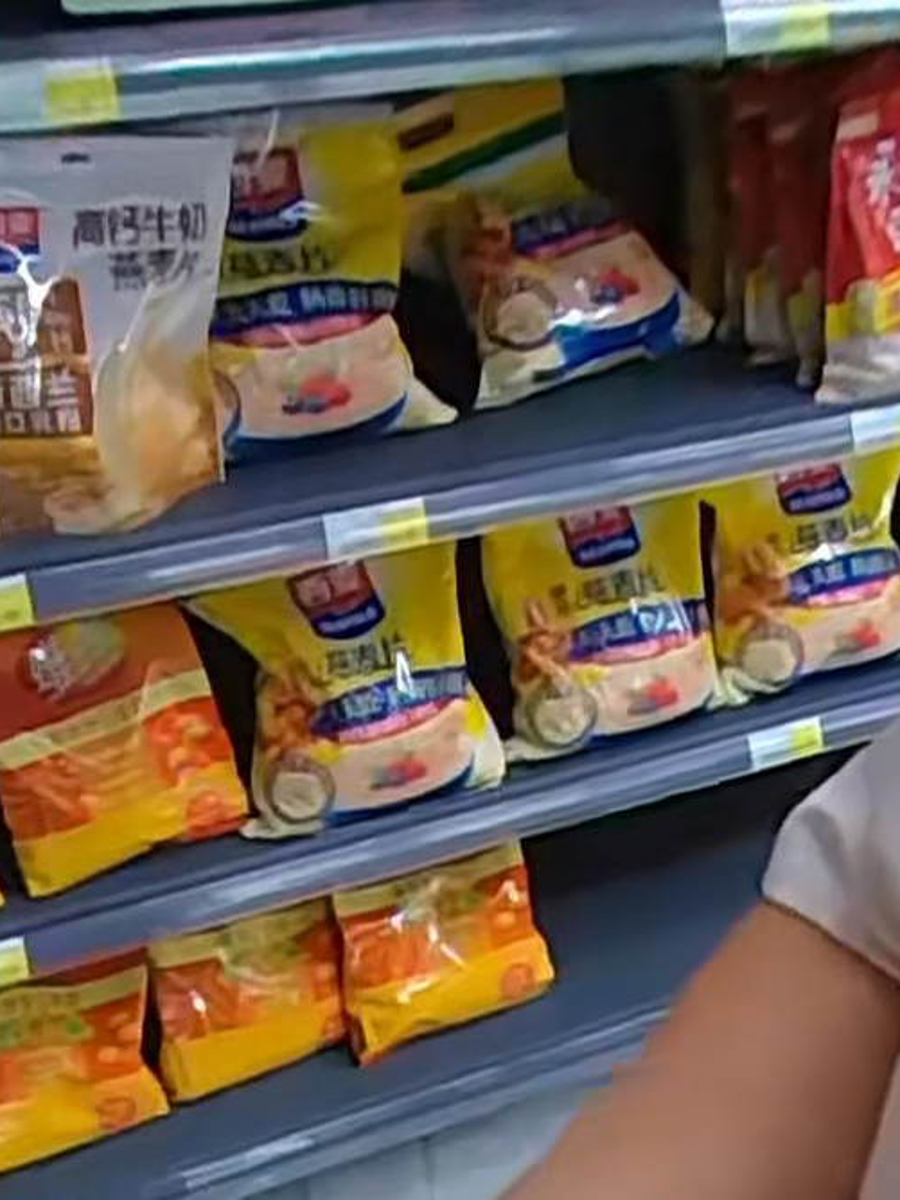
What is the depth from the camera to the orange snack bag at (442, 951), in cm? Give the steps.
Edges: (342, 997), (545, 937)
True size across the line of sight ≈ 22.5 cm
Apparent size = √((545 - 342)² + (997 - 937)²) = 212 px
Focal length ≈ 1410 px
Distance = focal length · true size / apparent size = 1410 · 22.5 / 212 = 149.6 cm
